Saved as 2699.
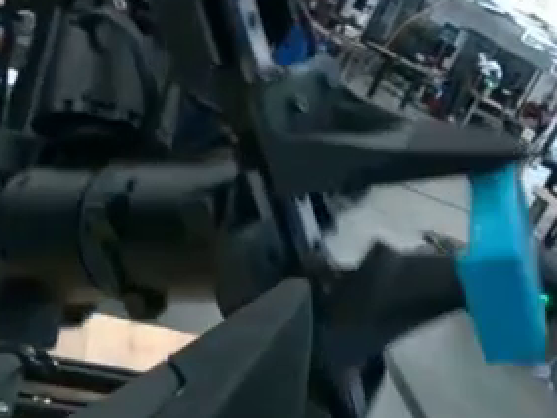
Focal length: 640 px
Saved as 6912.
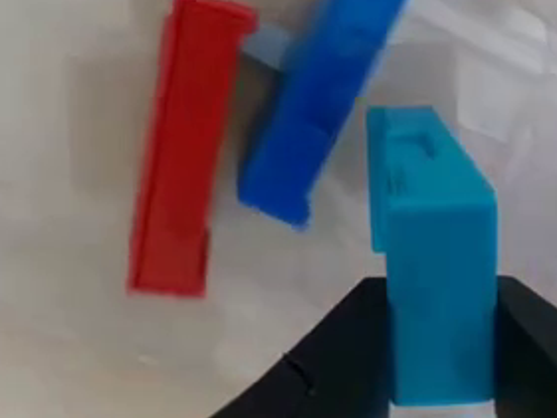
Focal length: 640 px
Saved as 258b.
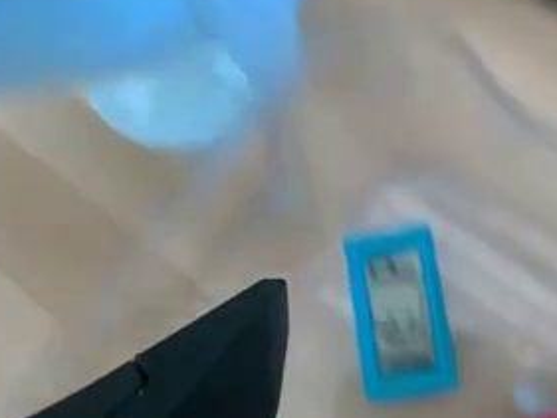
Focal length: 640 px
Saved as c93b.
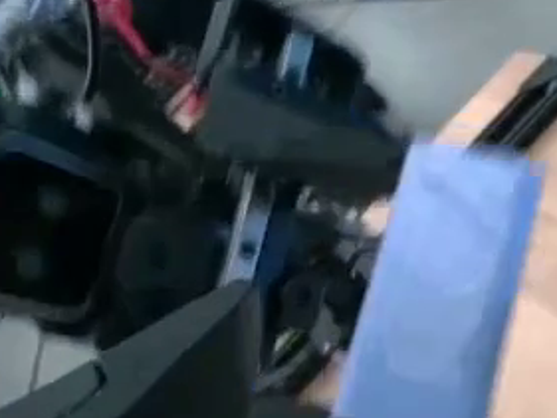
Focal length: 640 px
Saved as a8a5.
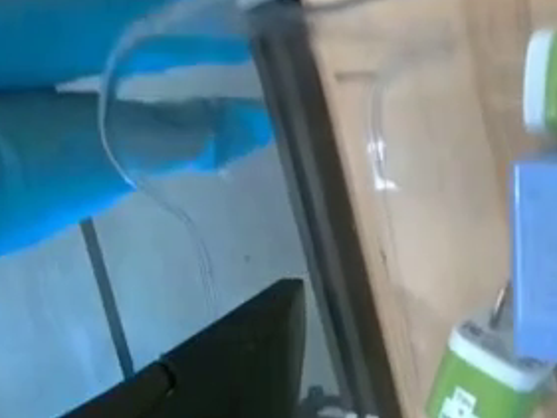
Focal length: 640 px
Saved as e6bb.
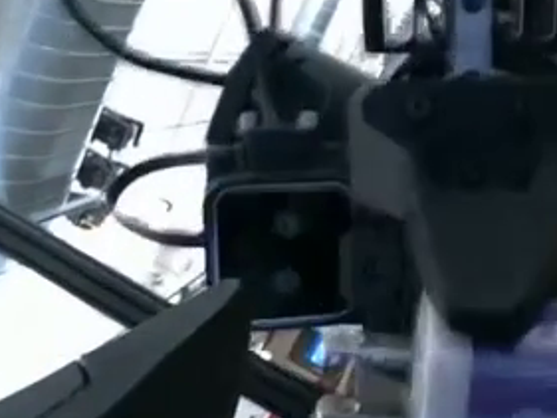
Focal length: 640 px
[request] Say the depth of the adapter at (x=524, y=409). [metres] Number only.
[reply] 0.09
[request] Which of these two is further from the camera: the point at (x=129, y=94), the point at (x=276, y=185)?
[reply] point at (x=129, y=94)
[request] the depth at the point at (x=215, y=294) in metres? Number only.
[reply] 0.10
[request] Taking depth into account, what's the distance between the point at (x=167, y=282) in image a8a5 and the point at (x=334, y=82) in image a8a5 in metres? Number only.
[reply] 1.44
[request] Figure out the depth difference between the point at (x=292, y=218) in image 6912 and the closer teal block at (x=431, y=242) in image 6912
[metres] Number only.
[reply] 0.05
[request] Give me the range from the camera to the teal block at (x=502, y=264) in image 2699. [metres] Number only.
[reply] 0.15
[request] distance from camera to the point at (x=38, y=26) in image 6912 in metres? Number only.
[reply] 0.16
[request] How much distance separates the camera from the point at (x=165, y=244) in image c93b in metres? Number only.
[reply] 0.20
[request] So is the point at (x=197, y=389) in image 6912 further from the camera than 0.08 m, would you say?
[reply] yes
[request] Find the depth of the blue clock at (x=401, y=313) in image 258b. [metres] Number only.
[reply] 0.24
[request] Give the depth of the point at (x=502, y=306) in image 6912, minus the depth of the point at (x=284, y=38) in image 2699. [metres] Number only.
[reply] -0.14
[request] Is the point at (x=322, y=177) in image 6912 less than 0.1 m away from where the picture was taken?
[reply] no
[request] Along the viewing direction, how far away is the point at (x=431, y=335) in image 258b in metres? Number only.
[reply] 0.24
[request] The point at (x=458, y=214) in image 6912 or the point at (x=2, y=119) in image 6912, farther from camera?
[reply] point at (x=2, y=119) in image 6912
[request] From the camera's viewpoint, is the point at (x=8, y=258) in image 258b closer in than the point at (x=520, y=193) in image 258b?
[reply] no
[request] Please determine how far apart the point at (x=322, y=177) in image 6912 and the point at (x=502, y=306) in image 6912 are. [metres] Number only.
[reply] 0.09
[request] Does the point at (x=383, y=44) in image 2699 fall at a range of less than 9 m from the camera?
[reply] yes
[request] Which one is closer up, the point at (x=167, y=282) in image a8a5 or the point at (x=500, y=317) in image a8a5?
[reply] point at (x=500, y=317) in image a8a5
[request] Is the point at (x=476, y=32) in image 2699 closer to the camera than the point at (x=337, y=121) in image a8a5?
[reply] no
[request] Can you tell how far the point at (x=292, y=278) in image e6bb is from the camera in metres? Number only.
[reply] 0.20
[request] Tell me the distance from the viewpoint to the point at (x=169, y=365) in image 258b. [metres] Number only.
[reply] 0.08
